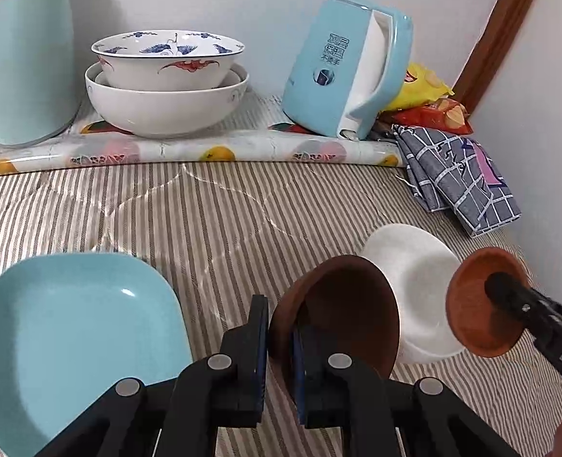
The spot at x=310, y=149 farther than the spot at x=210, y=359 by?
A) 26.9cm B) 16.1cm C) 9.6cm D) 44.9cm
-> A
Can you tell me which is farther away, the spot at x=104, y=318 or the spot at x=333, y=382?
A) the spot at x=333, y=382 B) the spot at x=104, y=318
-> B
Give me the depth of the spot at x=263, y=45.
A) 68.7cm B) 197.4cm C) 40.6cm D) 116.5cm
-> C
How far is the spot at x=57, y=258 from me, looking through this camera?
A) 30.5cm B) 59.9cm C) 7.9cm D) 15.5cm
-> D
